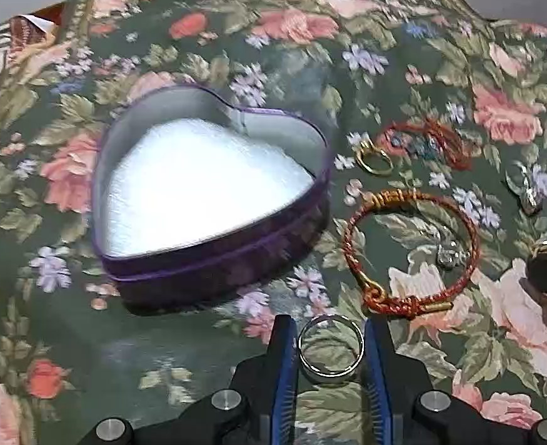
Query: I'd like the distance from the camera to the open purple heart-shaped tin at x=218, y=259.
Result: 13.4 centimeters.
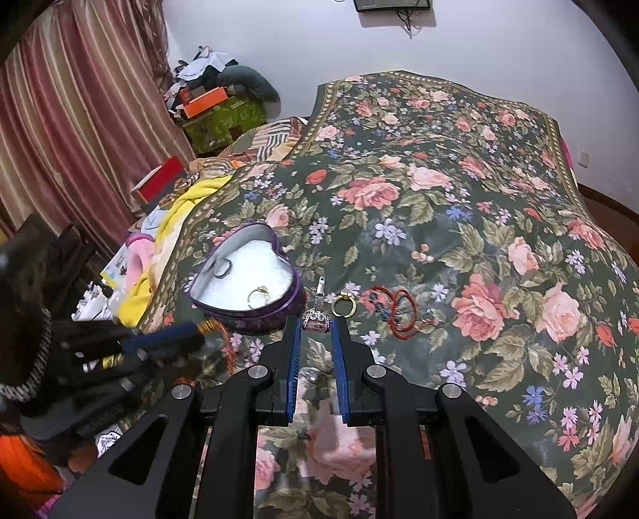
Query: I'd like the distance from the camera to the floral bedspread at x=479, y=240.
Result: 18.1 centimeters.
